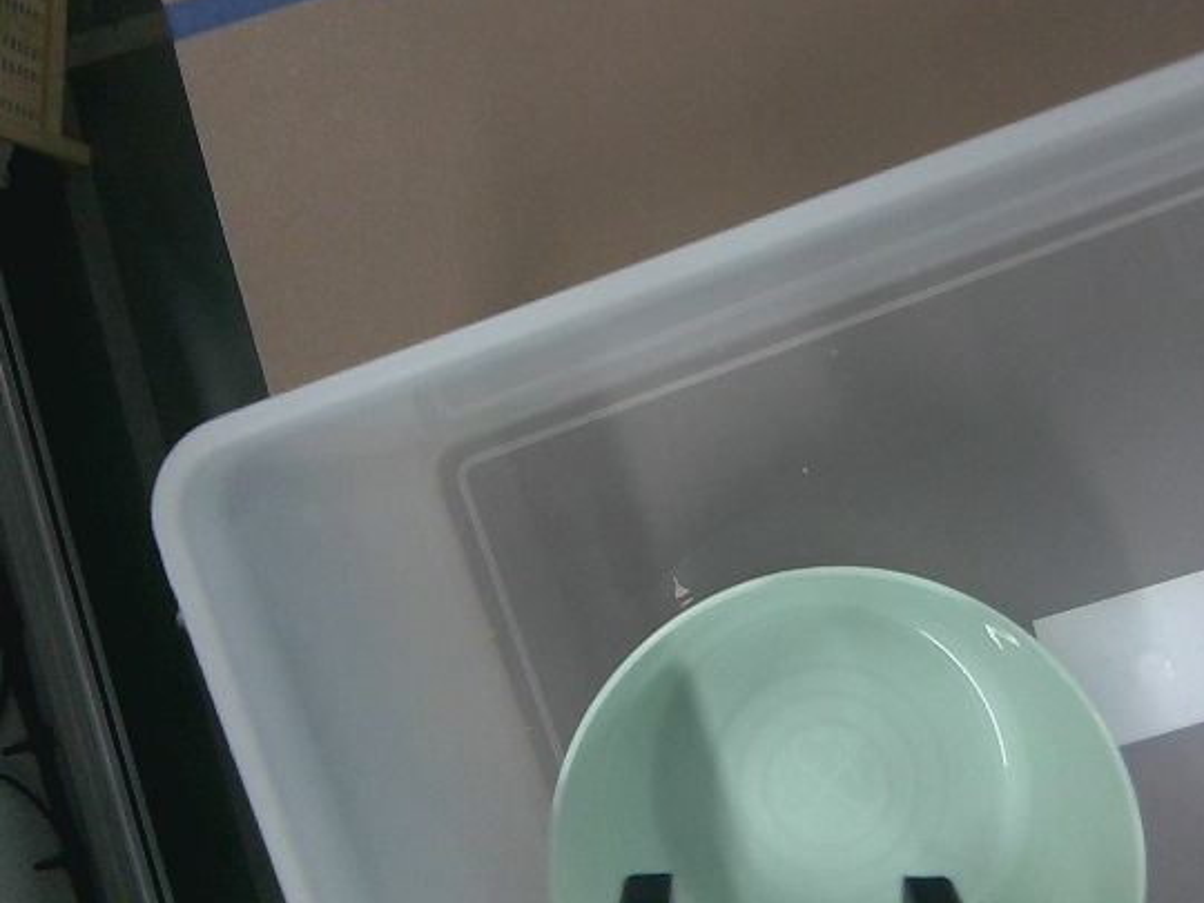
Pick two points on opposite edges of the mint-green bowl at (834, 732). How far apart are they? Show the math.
Physical size ≈ 11.1 cm
Opposite edges: (576, 736), (1109, 736)
Size in pixels = 1109 - 576 = 533 px
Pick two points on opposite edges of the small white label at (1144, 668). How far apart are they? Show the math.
Physical size ≈ 3.5 cm
Opposite edges: (1123, 596), (1164, 732)
Size in pixels = √((1164 - 1123)² + (732 - 596)²) = 142 px
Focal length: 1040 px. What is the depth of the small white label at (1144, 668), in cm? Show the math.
Depth = focal length × physical size / size in pixels = 1040 × 3.5 / 142 = 25.6 cm
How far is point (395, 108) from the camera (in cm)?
26.4
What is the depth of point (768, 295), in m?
0.257
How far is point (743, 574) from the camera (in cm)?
25.7
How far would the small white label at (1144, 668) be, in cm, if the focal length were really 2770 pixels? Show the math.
Depth = focal length × physical size / size in pixels = 2770 × 3.5 / 142 = 68.3 cm
